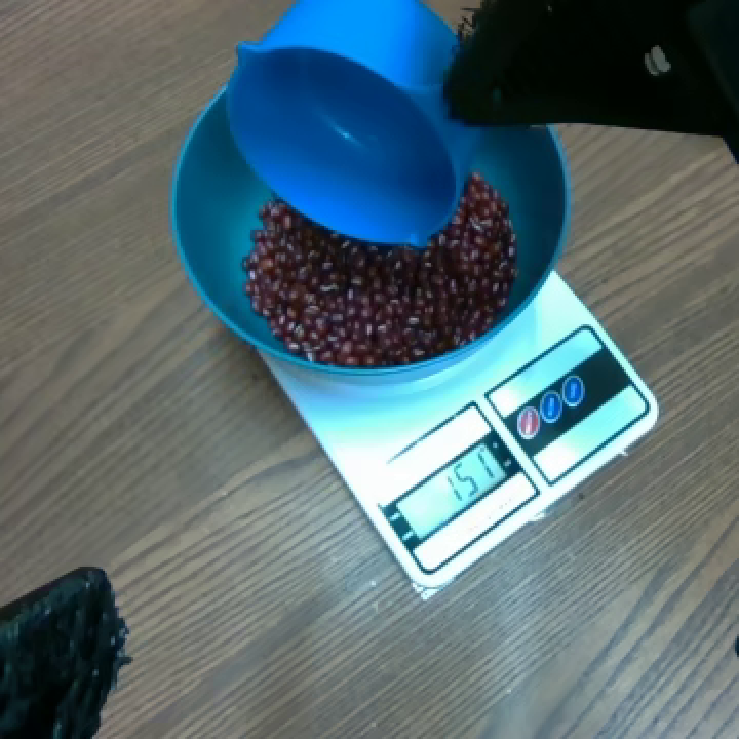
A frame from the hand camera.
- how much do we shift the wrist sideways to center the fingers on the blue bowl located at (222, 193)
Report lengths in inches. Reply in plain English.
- For the blue bowl located at (222, 193): 4.1 inches to the left.
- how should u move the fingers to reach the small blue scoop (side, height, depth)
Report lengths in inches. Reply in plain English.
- The small blue scoop is 1.3 inches to the left, 1.6 inches up and 7.1 inches forward.
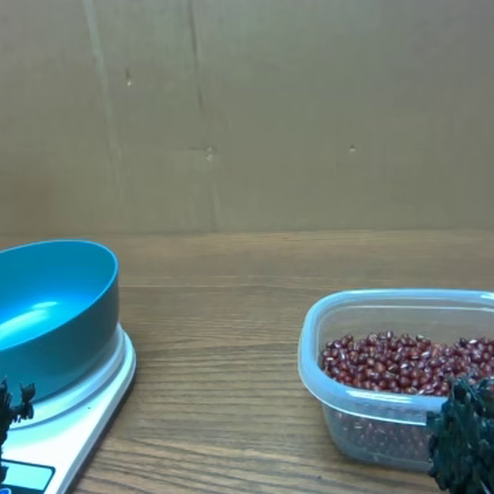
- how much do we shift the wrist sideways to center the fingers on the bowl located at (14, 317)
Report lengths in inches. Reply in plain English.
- For the bowl located at (14, 317): 7.9 inches to the left.
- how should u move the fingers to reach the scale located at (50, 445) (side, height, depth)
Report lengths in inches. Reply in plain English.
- The scale located at (50, 445) is 4.8 inches to the left, 7.0 inches down and 5.7 inches forward.
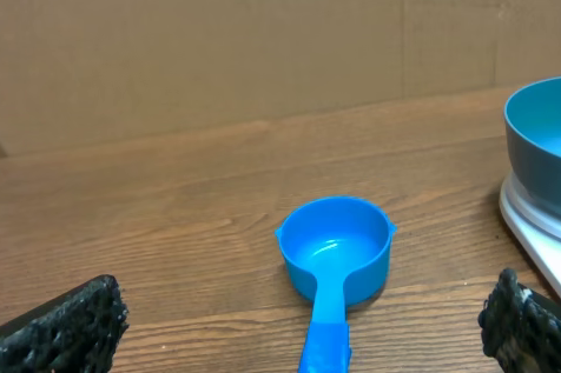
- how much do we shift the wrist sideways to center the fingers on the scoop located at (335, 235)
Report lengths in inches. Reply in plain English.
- For the scoop located at (335, 235): 0.8 inches to the right.
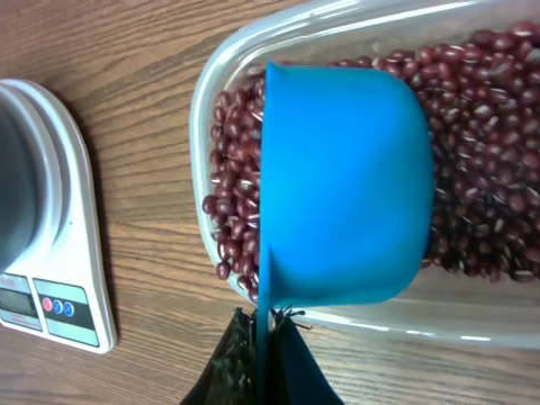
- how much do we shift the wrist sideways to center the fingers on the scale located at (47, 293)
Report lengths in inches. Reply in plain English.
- For the scale: 7.4 inches to the left.
